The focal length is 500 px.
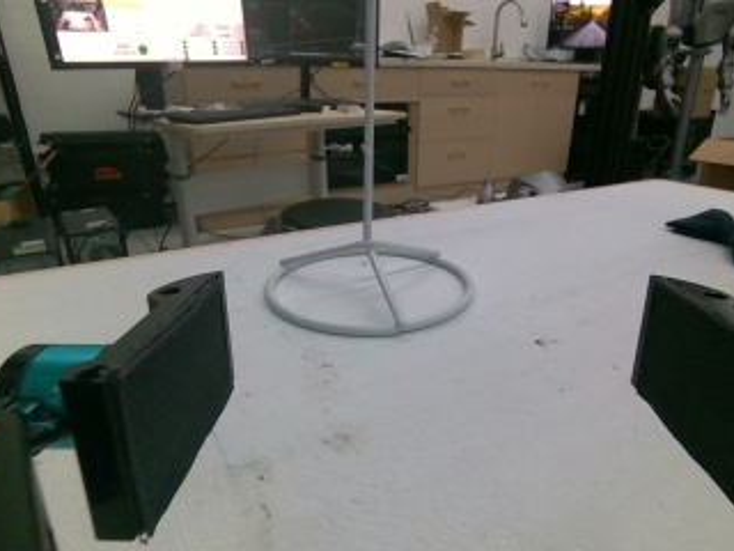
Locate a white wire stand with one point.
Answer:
(370,285)

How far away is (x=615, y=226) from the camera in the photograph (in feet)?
1.555

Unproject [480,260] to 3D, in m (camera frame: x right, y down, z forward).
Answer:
(0.090, -0.012, 0.390)

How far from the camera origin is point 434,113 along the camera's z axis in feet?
9.019

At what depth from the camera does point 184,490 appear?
18.0 cm

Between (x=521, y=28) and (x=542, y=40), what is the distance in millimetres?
187

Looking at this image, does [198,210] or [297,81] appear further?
[297,81]

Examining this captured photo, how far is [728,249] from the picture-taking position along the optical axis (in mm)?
412

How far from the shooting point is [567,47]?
321.4 centimetres

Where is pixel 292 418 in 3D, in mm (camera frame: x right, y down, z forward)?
(-32, 62, 215)

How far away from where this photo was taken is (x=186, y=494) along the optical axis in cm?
17.7

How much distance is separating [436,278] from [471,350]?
99mm

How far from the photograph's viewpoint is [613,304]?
315mm

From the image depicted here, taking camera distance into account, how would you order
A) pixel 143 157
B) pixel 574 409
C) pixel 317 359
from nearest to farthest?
pixel 574 409 → pixel 317 359 → pixel 143 157

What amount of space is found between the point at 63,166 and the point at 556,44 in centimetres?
299.6

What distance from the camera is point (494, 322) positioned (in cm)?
29.5

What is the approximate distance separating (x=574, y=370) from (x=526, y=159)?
309.9 centimetres

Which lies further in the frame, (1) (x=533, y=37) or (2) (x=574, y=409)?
(1) (x=533, y=37)
